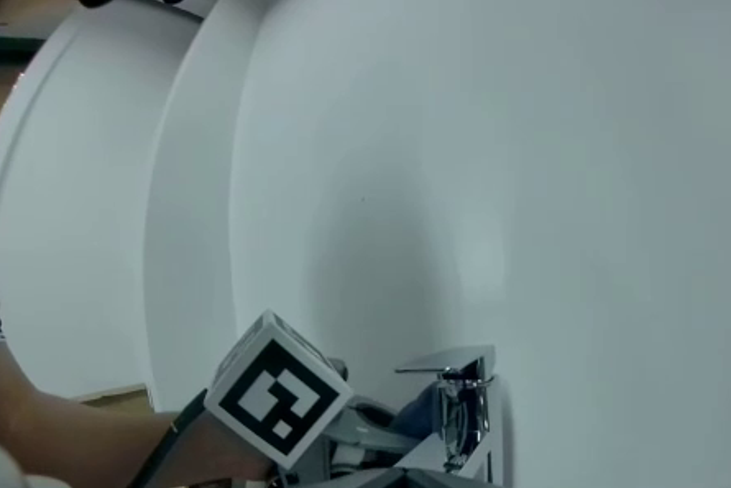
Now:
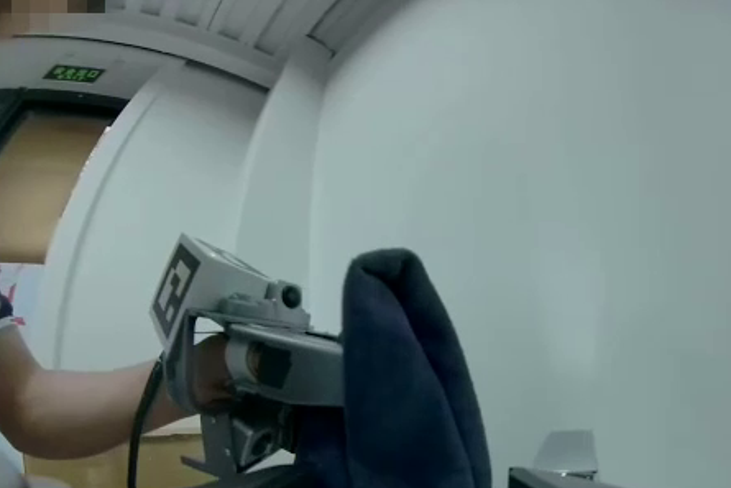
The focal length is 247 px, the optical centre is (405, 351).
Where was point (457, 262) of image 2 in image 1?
[371, 195]
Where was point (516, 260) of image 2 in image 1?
[428, 192]
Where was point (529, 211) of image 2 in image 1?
[445, 143]
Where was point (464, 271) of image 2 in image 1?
[377, 205]
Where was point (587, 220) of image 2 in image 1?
[501, 154]
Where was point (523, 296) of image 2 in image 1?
[432, 228]
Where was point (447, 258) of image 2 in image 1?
[362, 192]
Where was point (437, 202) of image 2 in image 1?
[357, 136]
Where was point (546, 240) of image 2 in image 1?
[458, 172]
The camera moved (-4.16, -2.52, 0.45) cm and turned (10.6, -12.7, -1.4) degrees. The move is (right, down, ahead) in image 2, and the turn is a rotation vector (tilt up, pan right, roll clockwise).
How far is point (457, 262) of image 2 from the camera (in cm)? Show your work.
Match in image 1: (371, 195)
Lens distortion: too large to triangulate
Depth ≈ 32.6 cm
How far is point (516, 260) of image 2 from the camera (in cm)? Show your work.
Match in image 1: (428, 192)
Lens distortion: too large to triangulate
Depth ≈ 27.1 cm
